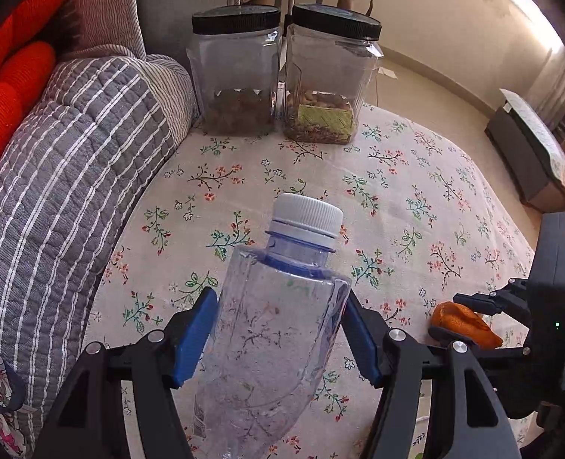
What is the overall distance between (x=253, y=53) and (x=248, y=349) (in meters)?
0.238

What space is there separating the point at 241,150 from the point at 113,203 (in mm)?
154

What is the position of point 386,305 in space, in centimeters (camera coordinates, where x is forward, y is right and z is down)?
(18.9, 9.7, 7.0)

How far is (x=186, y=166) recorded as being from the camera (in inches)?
9.45

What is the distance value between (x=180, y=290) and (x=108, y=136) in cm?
15.5

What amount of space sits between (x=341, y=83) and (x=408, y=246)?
0.189 m

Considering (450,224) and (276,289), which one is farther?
(450,224)

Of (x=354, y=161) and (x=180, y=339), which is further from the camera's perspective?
(x=354, y=161)

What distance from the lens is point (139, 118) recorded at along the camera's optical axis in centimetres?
17.5

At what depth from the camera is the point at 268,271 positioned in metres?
0.082

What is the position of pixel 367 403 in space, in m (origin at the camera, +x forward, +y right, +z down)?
(0.147, 0.075, 0.150)

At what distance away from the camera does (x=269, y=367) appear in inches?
3.13

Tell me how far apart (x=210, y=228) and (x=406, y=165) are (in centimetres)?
25.6

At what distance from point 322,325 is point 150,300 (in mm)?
162

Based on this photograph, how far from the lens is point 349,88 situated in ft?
0.699

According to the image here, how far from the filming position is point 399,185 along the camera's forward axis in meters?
0.250

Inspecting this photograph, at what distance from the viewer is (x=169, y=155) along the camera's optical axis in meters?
0.247

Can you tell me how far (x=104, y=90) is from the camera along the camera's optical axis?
13.5 centimetres

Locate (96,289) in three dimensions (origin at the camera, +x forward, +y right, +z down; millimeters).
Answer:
(172, -190, 61)

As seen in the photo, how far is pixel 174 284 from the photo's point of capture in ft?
0.598

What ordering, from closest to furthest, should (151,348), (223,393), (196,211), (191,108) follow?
(151,348) < (223,393) < (196,211) < (191,108)

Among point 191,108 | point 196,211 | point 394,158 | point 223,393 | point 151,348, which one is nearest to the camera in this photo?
point 151,348

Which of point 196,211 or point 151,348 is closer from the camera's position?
point 151,348
